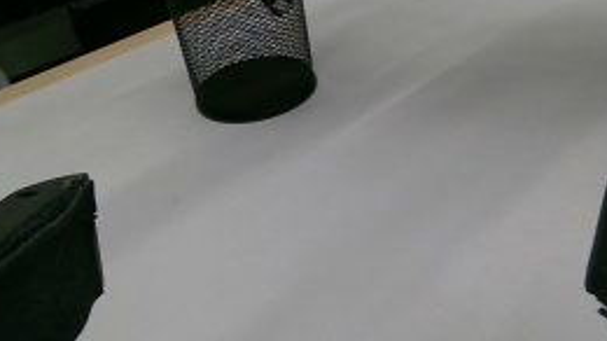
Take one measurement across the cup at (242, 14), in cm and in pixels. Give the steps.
Physical size ≈ 7.6 cm
Endpoints: (174, 23), (302, 7)
Size in pixels = √((302 - 174)² + (23 - 7)²) = 129 px
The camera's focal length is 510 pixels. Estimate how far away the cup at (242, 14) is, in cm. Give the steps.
Depth = focal length × physical size / size in pixels = 510 × 7.6 / 129 = 30.0 cm
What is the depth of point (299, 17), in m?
0.31
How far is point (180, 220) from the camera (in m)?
0.25
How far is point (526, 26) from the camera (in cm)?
37.4
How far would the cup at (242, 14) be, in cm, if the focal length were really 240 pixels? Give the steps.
Depth = focal length × physical size / size in pixels = 240 × 7.6 / 129 = 14.1 cm
